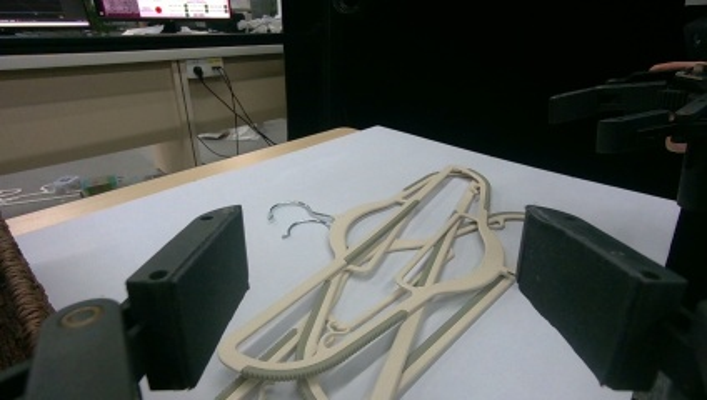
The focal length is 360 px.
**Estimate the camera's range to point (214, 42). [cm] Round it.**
116 cm

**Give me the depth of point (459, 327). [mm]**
281 mm

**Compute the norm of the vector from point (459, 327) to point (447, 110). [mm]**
975 mm

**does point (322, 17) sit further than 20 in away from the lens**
yes

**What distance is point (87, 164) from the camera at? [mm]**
1975 mm

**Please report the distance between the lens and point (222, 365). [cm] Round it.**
25 cm

